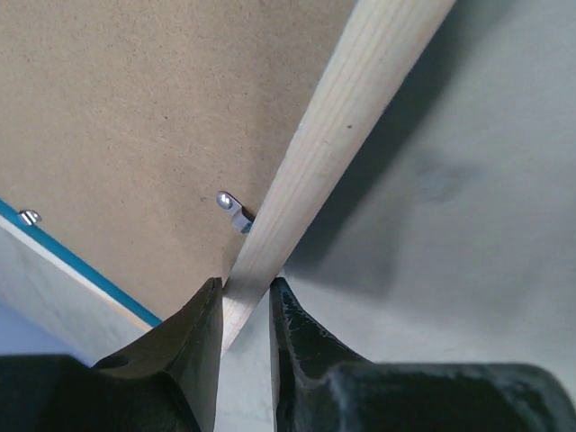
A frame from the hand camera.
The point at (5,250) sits 32.0 cm from the camera.
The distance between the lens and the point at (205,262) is 17.8 cm.
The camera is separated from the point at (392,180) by 10.8 cm.
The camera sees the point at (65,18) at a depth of 12.5 cm.
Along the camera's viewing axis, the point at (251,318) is 19.2 cm out.
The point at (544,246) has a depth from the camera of 10.0 cm.
